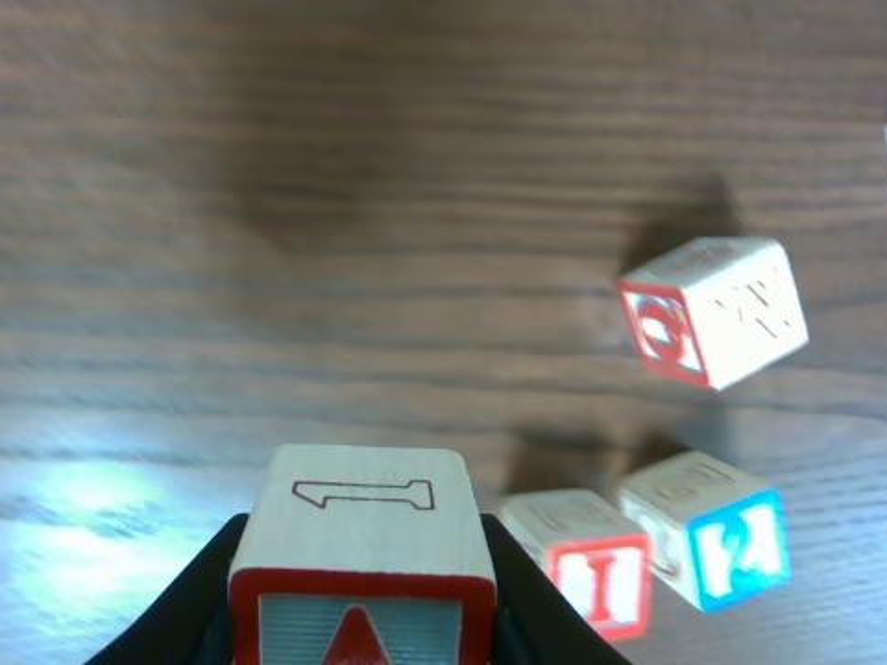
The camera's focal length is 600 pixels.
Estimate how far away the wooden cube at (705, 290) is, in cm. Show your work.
Actual span ≈ 3.9 cm
Endpoints: (683, 246), (747, 373)
Apparent span = √((747 - 683)² + (373 - 246)²) = 142 px
Depth = focal length · actual span / apparent span = 600 · 3.9 / 142 = 16.5 cm
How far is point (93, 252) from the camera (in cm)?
15.1
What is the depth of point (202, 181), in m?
0.153
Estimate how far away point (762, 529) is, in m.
0.166
